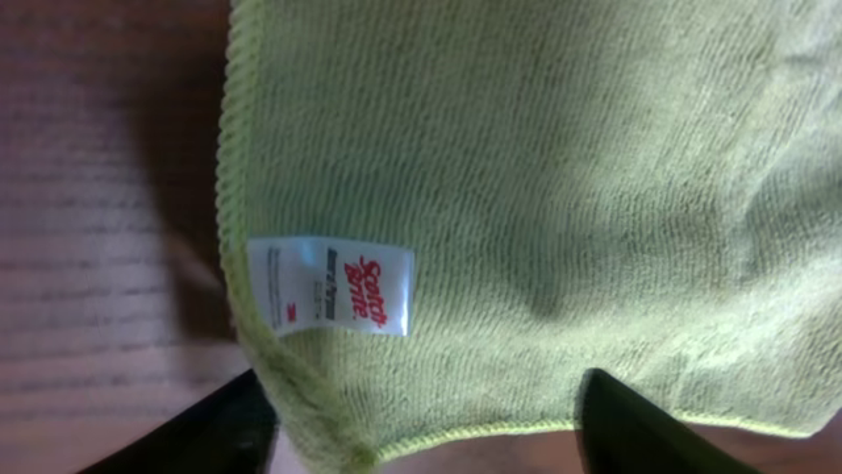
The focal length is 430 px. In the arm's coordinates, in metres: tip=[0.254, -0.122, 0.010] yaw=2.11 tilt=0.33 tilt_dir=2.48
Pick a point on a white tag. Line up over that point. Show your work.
White tag: pixel (329, 282)
Where the gripper would land: (399, 343)
Error right in the image ≈ -0.017 m
Error up in the image ≈ 0.021 m
Image right, in the arm's axes = (cos(yaw), sin(yaw)) = (cos(2.11), sin(2.11)) = (-0.513, 0.858)
Image up, in the arm's axes = (-sin(yaw), cos(yaw)) = (-0.858, -0.513)
Move = error right × image right + error up × image up = -0.017 × (-0.513, 0.858) + 0.021 × (-0.858, -0.513) = (-0.009, -0.025) m
New position = tip + move = (0.254, -0.122) + (-0.009, -0.025) = (0.245, -0.147) m
Length of the move = √((-0.009)² + (-0.025)²) = 0.027 m
Lined up before moving (within 0.02 m)? 0.027 ≥ 0.02, so no
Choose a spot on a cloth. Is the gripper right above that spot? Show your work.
Cloth: pixel (583, 145)
Where the gripper would land: (399, 343)
Error right in the image ≈ 0.050 m
Error up in the image ≈ 0.050 m
Image right, in the arm's axes = (cos(yaw), sin(yaw)) = (cos(2.11), sin(2.11)) = (-0.513, 0.858)
Image up, in the arm's axes = (-sin(yaw), cos(yaw)) = (-0.858, -0.513)
Move = error right × image right + error up × image up = 0.050 × (-0.513, 0.858) + 0.050 × (-0.858, -0.513) = (-0.069, 0.017) m
New position = tip + move = (0.254, -0.122) + (-0.069, 0.017) = (0.185, -0.105) m
Length of the move = √((-0.069)² + 0.017²) = 0.071 m
Lined up (within 0.02 m)? 0.071 ≥ 0.02, so no
